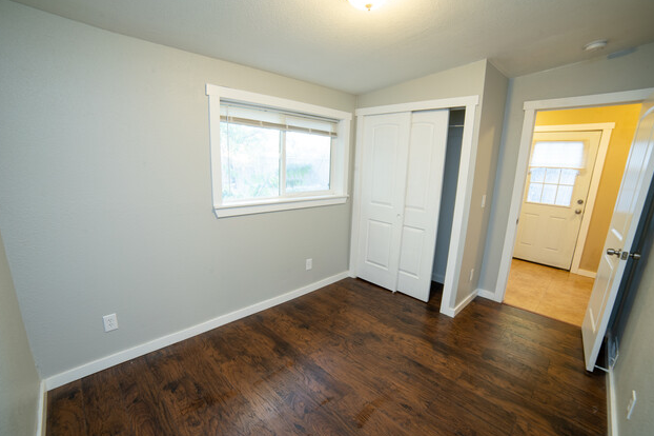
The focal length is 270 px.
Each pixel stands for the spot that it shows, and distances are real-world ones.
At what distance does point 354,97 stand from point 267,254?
2.02 m

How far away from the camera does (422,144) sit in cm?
273

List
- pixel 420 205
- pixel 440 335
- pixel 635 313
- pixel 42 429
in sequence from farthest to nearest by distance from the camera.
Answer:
pixel 420 205 → pixel 440 335 → pixel 635 313 → pixel 42 429

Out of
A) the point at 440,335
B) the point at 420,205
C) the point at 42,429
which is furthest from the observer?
the point at 420,205

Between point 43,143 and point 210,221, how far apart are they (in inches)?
41.0

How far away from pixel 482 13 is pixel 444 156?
1.26m

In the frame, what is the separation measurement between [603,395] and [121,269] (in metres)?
3.30

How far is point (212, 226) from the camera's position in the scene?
2233 mm

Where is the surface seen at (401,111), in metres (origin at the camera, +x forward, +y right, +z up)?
(2.78, 0.75, 1.08)

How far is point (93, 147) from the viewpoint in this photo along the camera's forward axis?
165cm

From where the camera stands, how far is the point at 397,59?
2.14 m

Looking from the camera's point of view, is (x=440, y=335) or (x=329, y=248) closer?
(x=440, y=335)

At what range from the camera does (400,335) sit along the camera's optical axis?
236cm

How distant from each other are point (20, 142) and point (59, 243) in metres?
0.58

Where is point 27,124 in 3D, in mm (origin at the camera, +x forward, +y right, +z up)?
(1451, -1597, 496)

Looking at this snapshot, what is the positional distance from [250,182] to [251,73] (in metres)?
0.92

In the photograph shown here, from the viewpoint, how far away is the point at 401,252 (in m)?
3.05

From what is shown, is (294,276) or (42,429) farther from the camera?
(294,276)

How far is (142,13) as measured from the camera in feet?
4.77

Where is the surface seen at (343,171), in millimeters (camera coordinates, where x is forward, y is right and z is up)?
(3194, 190, 546)

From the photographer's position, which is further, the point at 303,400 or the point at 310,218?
the point at 310,218

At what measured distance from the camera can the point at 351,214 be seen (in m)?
3.40

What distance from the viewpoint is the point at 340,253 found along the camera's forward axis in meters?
3.38
